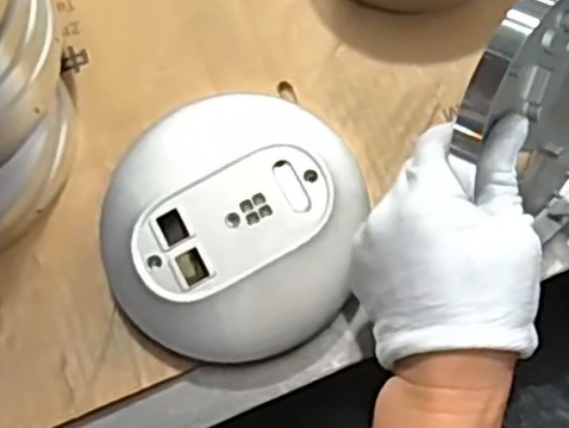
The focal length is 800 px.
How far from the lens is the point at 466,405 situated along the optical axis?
0.32 m

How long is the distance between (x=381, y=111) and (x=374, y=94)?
10 millimetres

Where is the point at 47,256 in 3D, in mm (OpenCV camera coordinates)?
(-119, 20, 434)

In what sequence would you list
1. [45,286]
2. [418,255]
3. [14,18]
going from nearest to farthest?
1. [418,255]
2. [14,18]
3. [45,286]

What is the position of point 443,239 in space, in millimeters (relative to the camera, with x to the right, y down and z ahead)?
(63, 10, 313)

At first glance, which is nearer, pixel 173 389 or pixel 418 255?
pixel 418 255

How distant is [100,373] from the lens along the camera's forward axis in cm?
42.5

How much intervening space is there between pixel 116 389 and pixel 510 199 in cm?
21.7

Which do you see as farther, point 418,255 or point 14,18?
point 14,18

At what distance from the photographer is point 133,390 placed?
422 mm

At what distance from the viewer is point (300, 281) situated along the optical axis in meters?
0.41

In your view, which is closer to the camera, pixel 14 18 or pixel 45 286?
pixel 14 18

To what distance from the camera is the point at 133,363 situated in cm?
42.3

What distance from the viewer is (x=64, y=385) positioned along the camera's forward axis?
42.5cm

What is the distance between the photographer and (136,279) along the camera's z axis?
411 millimetres

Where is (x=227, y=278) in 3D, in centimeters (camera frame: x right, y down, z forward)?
(-2.6, 3.0, 40.3)

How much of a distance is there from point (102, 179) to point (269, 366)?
0.13 metres

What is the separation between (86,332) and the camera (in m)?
0.43

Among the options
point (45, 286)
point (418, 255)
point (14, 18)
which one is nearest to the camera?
point (418, 255)

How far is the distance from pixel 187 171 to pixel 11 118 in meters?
0.09

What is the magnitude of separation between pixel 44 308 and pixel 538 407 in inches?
10.86

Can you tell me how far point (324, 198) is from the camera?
1.335 feet

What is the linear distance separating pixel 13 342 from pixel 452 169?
0.792 feet
